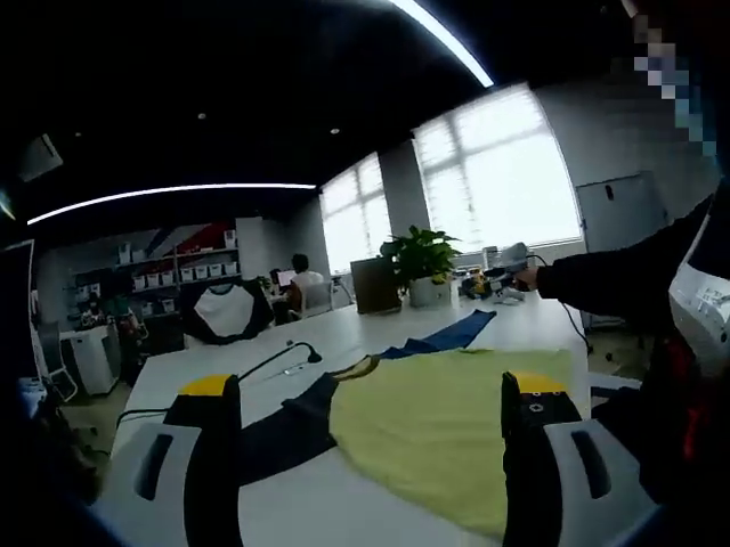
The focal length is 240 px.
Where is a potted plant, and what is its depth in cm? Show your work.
Pixel: (422, 255)
Edges: (397, 281), (455, 250)
Size in the image = √((455 - 397)² + (281 - 250)²) = 66 px
Real size ≈ 30.9 cm
Distance = focal length · real size / size in the image = 240 · 30.9 / 66 = 112.4 cm
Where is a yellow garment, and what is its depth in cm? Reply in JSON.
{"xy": [416, 422], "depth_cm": 27.3}
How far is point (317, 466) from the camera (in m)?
0.204
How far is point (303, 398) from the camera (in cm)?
37.0
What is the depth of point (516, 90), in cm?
168.7
